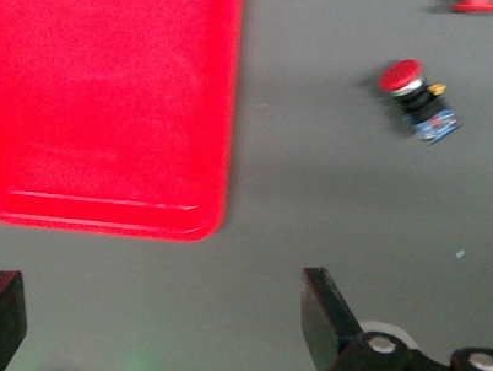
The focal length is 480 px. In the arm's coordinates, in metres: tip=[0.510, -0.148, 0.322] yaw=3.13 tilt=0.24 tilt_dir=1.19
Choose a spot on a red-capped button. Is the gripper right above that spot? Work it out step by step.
Red-capped button: at (405, 71)
Where the gripper would land: (211, 86)
Gap right in the picture ≈ 0.176 m
Gap up in the picture ≈ 0.017 m
Picture right, in the arm's axes = (cos(yaw), sin(yaw)) = (cos(3.13), sin(3.13)) = (-1.000, 0.012)
Picture up, in the arm's axes = (-sin(yaw), cos(yaw)) = (-0.012, -1.000)
Move = gap right × picture right + gap up × picture up = 0.176 × (-1.000, 0.012) + 0.017 × (-0.012, -1.000) = (-0.176, -0.015) m
Goal = tip + move = (0.510, -0.148) + (-0.176, -0.015) = (0.334, -0.163) m
Length of the move = √((-0.176)² + (-0.015)²) = 0.177 m
Lined up (within 0.02 m)? 0.177 ≥ 0.02, so no
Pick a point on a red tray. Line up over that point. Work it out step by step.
Red tray: at (95, 1)
Where the gripper would land: (211, 86)
Gap right in the picture ≈ -0.111 m
Gap up in the picture ≈ 0.082 m
Picture right, in the arm's axes = (cos(yaw), sin(yaw)) = (cos(3.13), sin(3.13)) = (-1.000, 0.012)
Picture up, in the arm's axes = (-sin(yaw), cos(yaw)) = (-0.012, -1.000)
Move = gap right × picture right + gap up × picture up = -0.111 × (-1.000, 0.012) + 0.082 × (-0.012, -1.000) = (0.110, -0.083) m
Goal = tip + move = (0.510, -0.148) + (0.110, -0.083) = (0.620, -0.231) m
Length of the move = √(0.110² + (-0.083)²) = 0.138 m
Lined up to begin with (within 0.02 m)? 0.138 ≥ 0.02, so no
